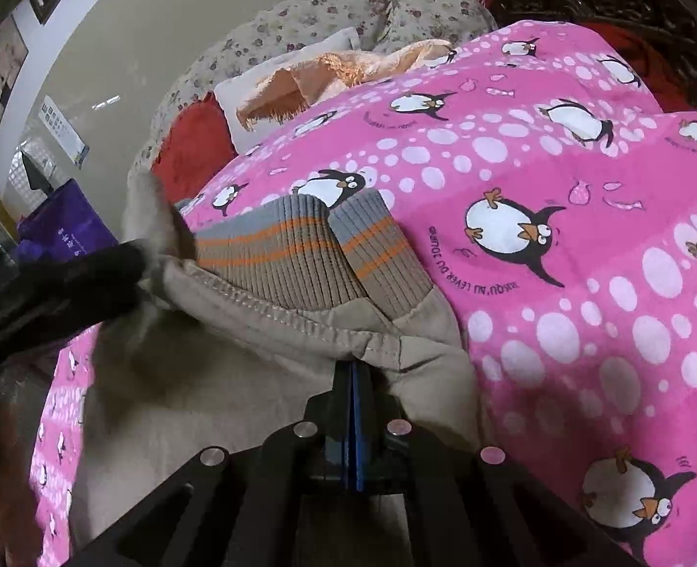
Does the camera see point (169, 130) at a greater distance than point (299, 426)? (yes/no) Yes
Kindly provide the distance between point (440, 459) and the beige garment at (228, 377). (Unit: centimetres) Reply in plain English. About 10.4 cm, straight-line.
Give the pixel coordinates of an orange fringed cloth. (339, 74)
